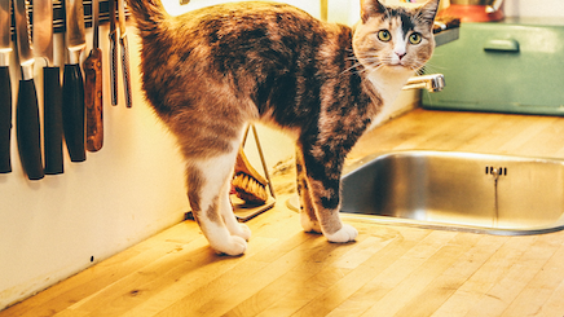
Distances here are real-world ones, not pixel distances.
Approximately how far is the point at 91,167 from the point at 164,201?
24 cm

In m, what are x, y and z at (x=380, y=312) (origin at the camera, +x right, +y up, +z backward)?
(0.14, -0.21, -1.33)

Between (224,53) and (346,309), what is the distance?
440mm

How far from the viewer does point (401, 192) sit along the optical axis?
226cm

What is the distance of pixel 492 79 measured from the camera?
2.70 m

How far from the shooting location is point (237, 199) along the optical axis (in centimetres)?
184

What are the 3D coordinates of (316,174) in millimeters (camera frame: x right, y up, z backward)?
(58, -26, -1602)

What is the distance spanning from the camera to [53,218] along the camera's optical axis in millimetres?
1457

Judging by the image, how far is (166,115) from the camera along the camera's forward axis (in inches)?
58.4

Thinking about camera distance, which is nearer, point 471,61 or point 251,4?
point 251,4

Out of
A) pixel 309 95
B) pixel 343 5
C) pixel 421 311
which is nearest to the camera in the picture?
pixel 421 311

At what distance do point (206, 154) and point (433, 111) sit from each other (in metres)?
1.43

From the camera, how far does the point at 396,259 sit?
156cm

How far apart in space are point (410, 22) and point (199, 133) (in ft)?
1.45

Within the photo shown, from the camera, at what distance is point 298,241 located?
5.47 ft

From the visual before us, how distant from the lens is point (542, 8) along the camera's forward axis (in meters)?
2.96

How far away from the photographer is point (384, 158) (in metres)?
2.22

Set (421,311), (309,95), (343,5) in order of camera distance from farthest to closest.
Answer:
1. (343,5)
2. (309,95)
3. (421,311)

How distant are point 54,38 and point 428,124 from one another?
4.54ft

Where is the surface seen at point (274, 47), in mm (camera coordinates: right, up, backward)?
(-11, 180, -1535)

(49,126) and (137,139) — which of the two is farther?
(137,139)

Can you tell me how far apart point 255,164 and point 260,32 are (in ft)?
1.82

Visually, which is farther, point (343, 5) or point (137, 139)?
point (343, 5)
